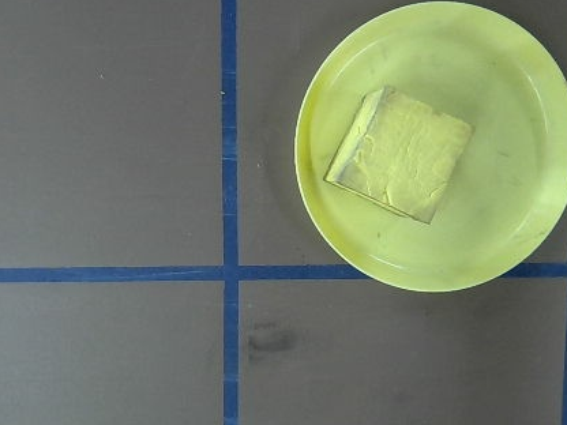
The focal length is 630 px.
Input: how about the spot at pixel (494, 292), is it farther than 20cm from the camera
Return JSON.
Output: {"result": true}
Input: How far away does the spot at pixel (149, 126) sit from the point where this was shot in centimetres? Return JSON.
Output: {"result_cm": 41.3}
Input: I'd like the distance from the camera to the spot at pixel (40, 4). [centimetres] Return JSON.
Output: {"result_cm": 40.1}
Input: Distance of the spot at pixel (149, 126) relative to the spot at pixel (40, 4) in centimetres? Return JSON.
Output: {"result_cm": 10.4}
